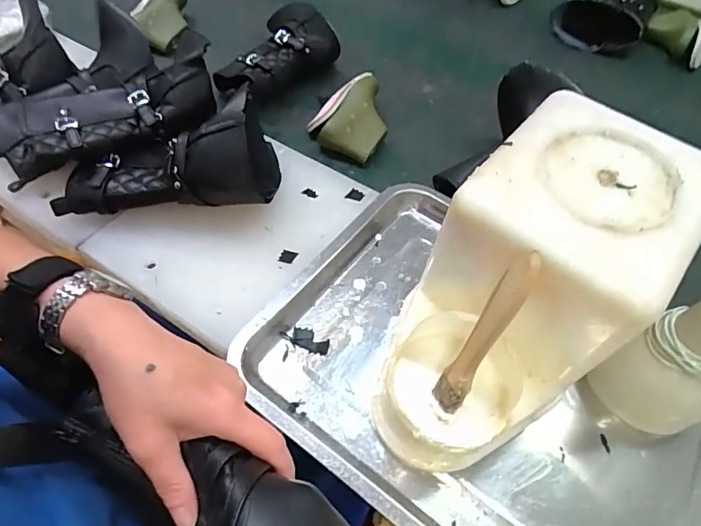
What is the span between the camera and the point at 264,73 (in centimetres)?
60.5

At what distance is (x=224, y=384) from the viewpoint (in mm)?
263

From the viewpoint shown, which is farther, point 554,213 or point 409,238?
point 409,238

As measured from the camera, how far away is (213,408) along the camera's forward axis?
0.25 m

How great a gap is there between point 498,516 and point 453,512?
0.105 feet

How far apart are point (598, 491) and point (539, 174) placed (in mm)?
238

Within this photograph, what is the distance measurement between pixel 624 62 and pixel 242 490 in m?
0.99

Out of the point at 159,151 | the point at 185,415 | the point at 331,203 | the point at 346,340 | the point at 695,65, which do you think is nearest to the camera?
the point at 185,415

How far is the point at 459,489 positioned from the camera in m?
0.34

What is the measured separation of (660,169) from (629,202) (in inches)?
1.58

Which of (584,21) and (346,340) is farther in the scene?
(584,21)

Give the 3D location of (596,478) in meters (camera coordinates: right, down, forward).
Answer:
(0.183, 0.161, 0.359)

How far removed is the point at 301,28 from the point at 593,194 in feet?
1.66

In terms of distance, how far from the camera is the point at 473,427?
318mm

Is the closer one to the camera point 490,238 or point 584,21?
point 490,238

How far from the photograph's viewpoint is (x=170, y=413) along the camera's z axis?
0.801 feet

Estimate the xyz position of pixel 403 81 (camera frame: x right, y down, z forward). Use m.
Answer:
(0.079, -0.276, 0.716)

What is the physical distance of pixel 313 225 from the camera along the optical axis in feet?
1.58

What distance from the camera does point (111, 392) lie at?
24.6cm

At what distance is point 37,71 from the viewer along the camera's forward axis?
499 mm

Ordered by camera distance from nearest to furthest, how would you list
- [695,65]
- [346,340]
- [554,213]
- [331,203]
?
1. [554,213]
2. [346,340]
3. [331,203]
4. [695,65]

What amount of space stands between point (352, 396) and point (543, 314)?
0.16 m

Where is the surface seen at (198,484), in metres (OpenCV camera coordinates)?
(-0.083, 0.121, 0.250)
